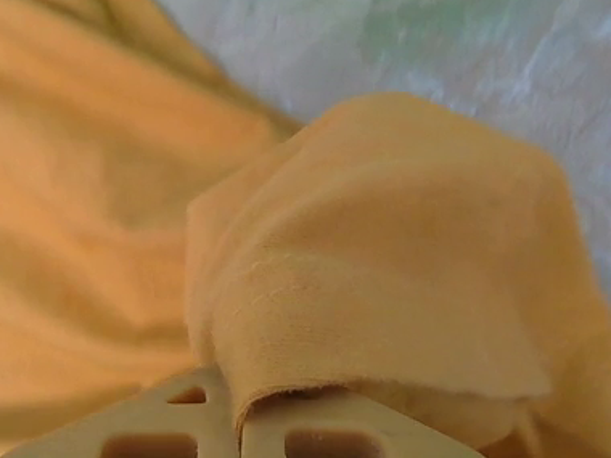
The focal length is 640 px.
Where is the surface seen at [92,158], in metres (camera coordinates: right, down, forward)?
(-0.088, -0.029, 0.253)

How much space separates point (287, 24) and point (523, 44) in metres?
0.087

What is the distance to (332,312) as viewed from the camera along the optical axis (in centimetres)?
8.7

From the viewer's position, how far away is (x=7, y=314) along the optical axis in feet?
0.862

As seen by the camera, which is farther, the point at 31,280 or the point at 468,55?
the point at 31,280

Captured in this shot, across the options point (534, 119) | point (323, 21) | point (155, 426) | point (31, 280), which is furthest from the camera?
point (31, 280)

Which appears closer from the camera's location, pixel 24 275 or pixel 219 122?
pixel 219 122

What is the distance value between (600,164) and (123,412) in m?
0.179

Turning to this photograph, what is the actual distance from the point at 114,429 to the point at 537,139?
0.179m

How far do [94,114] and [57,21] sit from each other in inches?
1.70

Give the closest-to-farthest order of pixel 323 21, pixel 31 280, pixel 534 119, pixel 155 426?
pixel 155 426, pixel 534 119, pixel 323 21, pixel 31 280

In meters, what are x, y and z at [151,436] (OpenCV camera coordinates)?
(-0.018, 0.024, 0.074)

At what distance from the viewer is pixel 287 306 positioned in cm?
8.5

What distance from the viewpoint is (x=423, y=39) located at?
0.228 m

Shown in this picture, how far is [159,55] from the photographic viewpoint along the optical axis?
25.8 centimetres

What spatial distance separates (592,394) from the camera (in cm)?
18.3

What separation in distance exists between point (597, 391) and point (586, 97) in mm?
91

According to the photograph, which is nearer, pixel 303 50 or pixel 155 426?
pixel 155 426

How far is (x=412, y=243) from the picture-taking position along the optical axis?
110 millimetres

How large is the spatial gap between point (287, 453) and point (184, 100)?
19.4 cm

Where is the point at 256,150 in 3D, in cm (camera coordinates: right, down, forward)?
(-1.9, -3.0, 23.8)

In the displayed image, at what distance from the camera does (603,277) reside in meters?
0.205

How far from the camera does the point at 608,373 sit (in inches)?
7.22
